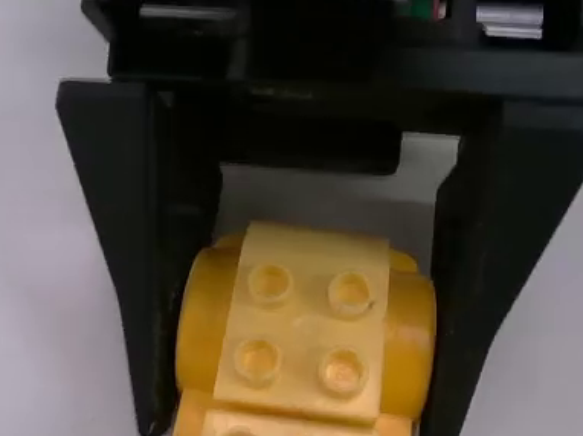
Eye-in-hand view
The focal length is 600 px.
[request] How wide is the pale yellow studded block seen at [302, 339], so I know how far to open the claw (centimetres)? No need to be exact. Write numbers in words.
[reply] three centimetres
